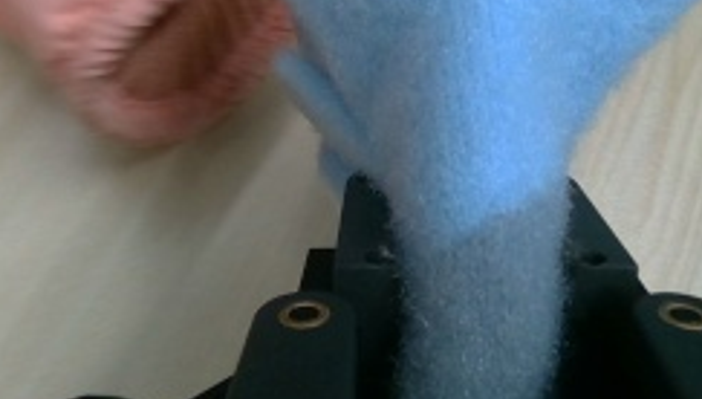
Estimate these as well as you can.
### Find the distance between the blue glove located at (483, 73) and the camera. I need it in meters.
0.081 meters

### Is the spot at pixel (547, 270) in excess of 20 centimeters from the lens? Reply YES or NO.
NO

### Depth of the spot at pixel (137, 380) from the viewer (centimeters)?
13.9 centimeters

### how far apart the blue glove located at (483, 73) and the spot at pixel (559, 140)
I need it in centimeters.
1.4 centimeters

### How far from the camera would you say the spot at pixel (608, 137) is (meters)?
0.175 meters

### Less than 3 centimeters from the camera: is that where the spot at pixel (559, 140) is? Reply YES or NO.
NO

